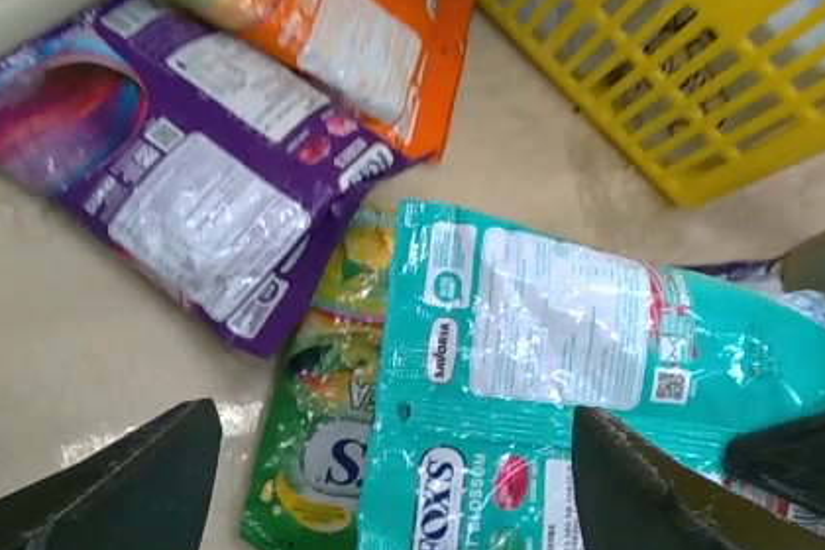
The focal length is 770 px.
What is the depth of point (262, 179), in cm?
32.0
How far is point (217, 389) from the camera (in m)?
0.321
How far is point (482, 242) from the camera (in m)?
0.256
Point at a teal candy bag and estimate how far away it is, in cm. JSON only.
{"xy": [515, 325], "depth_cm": 25.2}
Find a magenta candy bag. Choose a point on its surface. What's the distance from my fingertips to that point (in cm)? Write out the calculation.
Where the fingertips would meet: pixel (392, 423), depth ≈ 14.8 cm
Magenta candy bag: pixel (189, 148), depth ≈ 31.5 cm
Forward = object depth - fingertip depth = 31.5 - 14.8 = 16.7 cm
Right of the fingertips ≈ -9.3 cm
Down from the fingertips ≈ -8.6 cm
Total distance = √(forward² + right² + down²) = √(16.7² + (-9.3)² + (-8.6)²) = 21.0 cm
